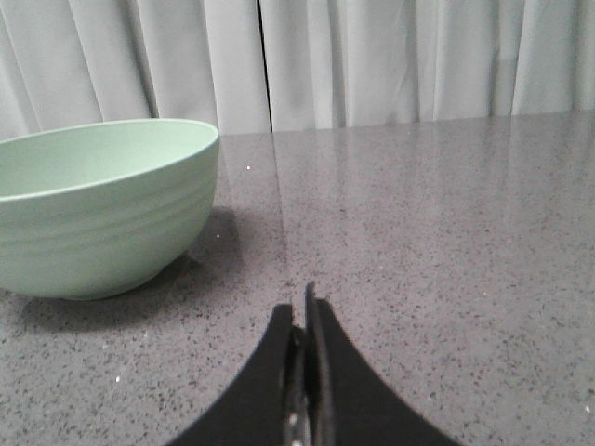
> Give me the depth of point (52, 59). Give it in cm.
73.3 cm
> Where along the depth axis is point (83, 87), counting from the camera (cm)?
75.1 cm
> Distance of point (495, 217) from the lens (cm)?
38.2 cm
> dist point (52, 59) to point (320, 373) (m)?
0.806 m
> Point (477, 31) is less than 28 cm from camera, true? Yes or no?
No
